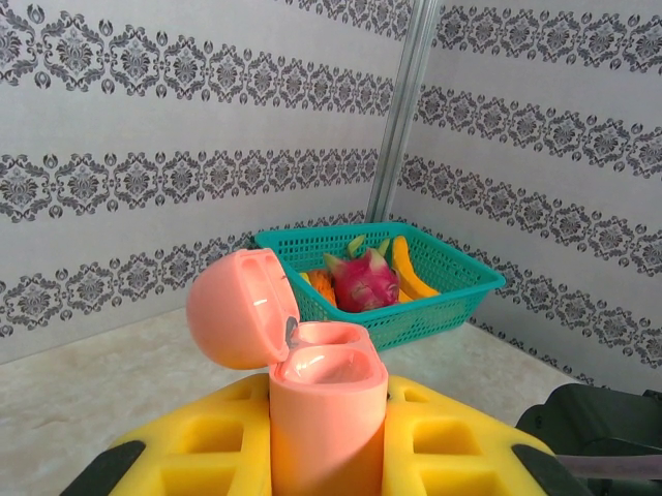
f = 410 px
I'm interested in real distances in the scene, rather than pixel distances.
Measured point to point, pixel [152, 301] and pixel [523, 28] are 71.2 cm apart.
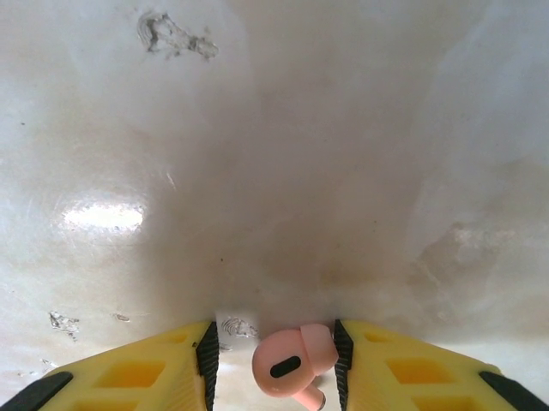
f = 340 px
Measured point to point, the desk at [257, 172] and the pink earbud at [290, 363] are 4.9 cm apart.
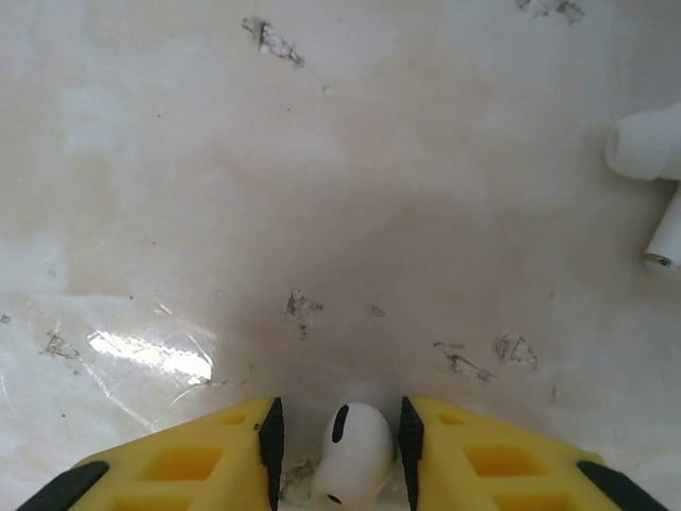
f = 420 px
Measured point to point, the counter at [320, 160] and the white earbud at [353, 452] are 5.9 cm apart.
